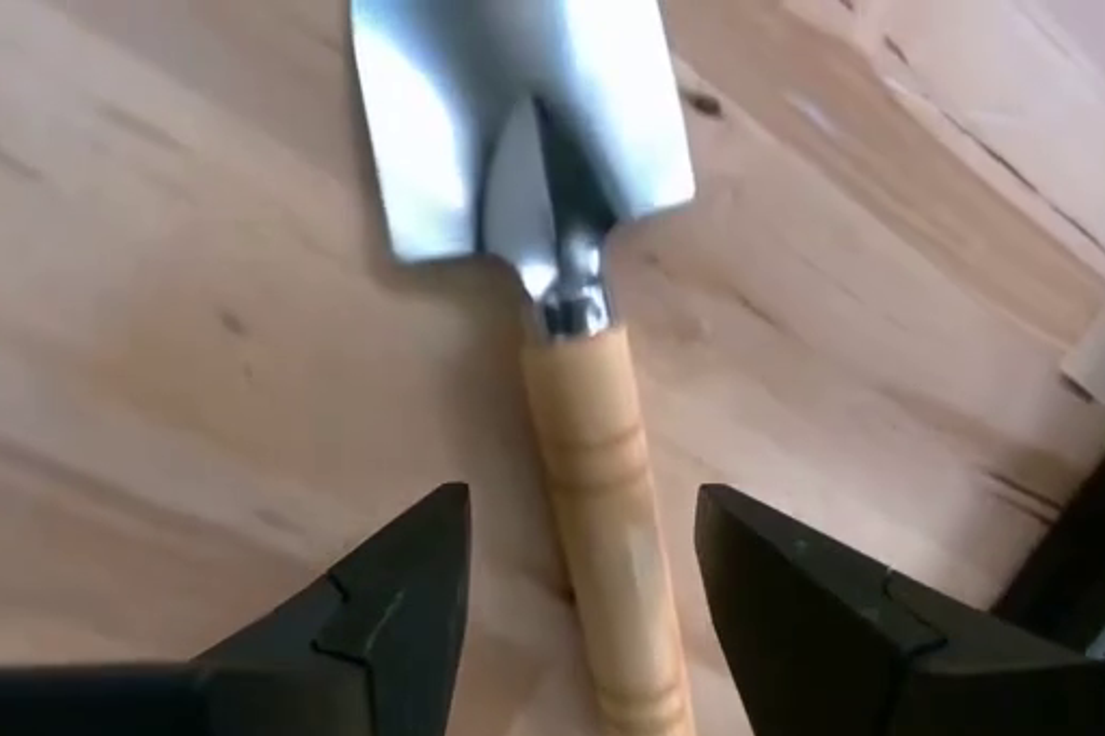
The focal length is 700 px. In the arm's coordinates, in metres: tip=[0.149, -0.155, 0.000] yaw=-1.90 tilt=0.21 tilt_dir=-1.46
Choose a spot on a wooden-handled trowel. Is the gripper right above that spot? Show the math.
Wooden-handled trowel: pixel (519, 87)
Spot straight below the gripper: (574, 473)
Error right in the picture ≈ -0.009 m
Error up in the picture ≈ 0.063 m
Picture right, in the arm's axes = (cos(yaw), sin(yaw)) = (cos(-1.90), sin(-1.90)) = (-0.323, -0.946)
Picture up, in the arm's axes = (-sin(yaw), cos(yaw)) = (0.946, -0.323)
Move = error right · picture right + error up · picture up = -0.009 · (-0.323, -0.946) + 0.063 · (0.946, -0.323) = (0.063, -0.012) m
Goal = tip + move = (0.149, -0.155) + (0.063, -0.012) = (0.212, -0.167) m
Length of the move = √(0.063² + (-0.012)²) = 0.064 m
Lined up (within 0.02 m)? 0.064 ≥ 0.02, so no
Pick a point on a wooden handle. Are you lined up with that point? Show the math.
Wooden handle: pixel (581, 376)
Spot straight below the gripper: (574, 473)
Error right in the picture ≈ 0.001 m
Error up in the picture ≈ 0.017 m
Picture right, in the arm's axes = (cos(yaw), sin(yaw)) = (cos(-1.90), sin(-1.90)) = (-0.323, -0.946)
Picture up, in the arm's axes = (-sin(yaw), cos(yaw)) = (0.946, -0.323)
Move = error right · picture right + error up · picture up = 0.001 · (-0.323, -0.946) + 0.017 · (0.946, -0.323) = (0.016, -0.006) m
Goal = tip + move = (0.149, -0.155) + (0.016, -0.006) = (0.165, -0.161) m
Length of the move = √(0.016² + (-0.006)²) = 0.017 m
Lined up (within 0.02 m)? 0.017 < 0.02, so yes
